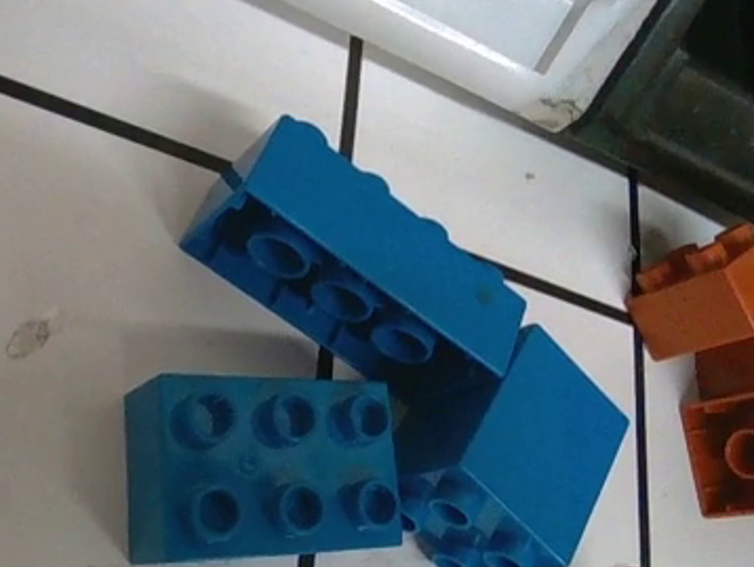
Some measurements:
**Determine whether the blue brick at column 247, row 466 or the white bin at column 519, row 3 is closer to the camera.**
the blue brick

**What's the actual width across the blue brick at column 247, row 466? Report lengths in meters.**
0.031 m

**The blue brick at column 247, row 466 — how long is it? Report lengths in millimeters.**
49 mm

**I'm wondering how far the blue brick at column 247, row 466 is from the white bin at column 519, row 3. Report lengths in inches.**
4.6 in

